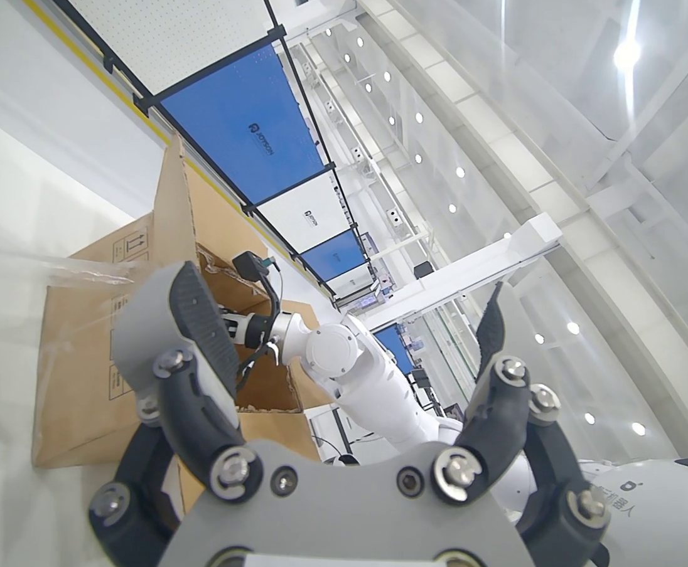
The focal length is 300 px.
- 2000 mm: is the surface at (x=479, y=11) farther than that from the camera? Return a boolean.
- true
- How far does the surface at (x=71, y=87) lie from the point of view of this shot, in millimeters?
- Looks like 1436 mm.
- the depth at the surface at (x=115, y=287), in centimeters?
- The depth is 31.9 cm.
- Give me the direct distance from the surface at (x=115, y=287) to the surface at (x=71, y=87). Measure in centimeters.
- 193.0 cm
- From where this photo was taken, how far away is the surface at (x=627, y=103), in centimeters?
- Maybe 328.0 cm.
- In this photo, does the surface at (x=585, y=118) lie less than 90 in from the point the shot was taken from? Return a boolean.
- false
